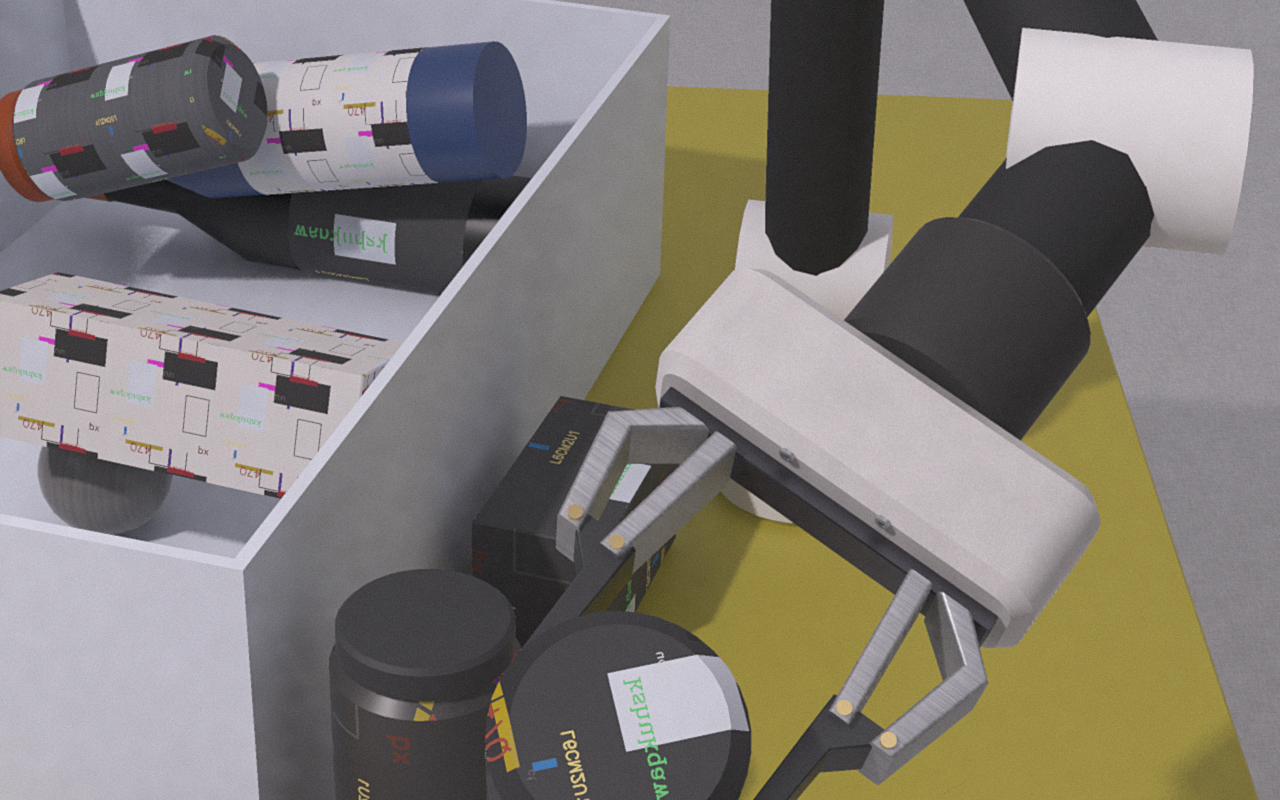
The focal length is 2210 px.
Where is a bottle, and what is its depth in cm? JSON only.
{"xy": [381, 122], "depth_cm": 121.3}
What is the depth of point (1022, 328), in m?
0.652
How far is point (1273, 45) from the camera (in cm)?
358.9
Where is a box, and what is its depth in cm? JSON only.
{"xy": [176, 381], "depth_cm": 99.1}
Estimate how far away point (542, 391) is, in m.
1.152
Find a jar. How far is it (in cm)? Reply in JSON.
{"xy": [417, 685], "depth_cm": 80.1}
